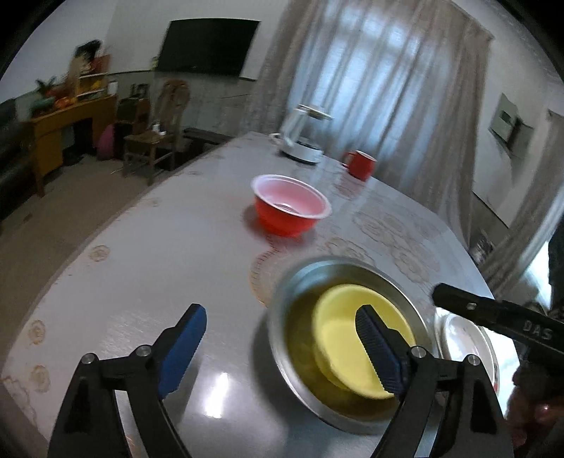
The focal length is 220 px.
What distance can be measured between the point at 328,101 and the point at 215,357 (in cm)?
189.2

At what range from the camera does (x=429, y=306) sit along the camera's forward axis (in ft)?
0.982

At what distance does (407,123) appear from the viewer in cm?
140.5

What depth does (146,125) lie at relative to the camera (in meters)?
1.712

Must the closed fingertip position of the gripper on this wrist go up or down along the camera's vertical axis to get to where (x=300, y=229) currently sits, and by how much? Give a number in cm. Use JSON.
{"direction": "up", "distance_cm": 5.7}

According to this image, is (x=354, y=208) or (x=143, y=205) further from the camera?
(x=354, y=208)

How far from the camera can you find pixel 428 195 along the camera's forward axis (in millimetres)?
1548

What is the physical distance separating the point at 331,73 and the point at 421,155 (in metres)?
1.031

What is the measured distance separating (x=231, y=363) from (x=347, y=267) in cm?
14.5

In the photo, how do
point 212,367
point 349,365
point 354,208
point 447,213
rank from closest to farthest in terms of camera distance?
point 212,367, point 349,365, point 354,208, point 447,213

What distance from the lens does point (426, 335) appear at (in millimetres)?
175

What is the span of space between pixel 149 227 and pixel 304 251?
21.0cm

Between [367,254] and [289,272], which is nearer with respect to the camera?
[289,272]

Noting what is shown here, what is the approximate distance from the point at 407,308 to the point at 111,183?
2248mm

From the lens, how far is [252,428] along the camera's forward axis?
0.390 ft

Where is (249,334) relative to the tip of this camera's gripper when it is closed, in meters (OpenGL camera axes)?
(-0.028, -0.046, -0.053)

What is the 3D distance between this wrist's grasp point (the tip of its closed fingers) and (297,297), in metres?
0.057

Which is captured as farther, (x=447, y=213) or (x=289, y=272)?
(x=447, y=213)

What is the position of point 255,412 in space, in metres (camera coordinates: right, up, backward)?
(-0.020, -0.129, -0.131)

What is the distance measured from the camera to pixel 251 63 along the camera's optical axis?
4.549 feet

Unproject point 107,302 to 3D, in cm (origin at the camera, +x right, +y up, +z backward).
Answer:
(-16.2, -5.2, -15.0)

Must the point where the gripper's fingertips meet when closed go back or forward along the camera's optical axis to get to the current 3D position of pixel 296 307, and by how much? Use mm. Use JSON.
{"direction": "forward", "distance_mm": 55}

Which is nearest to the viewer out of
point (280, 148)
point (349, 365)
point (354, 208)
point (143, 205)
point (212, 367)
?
point (212, 367)

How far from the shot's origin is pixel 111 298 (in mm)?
154

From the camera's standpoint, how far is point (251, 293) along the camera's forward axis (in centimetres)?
21.9

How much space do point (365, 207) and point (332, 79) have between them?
152.8 centimetres

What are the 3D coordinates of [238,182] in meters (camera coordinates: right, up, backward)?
(-0.080, 0.122, -0.396)
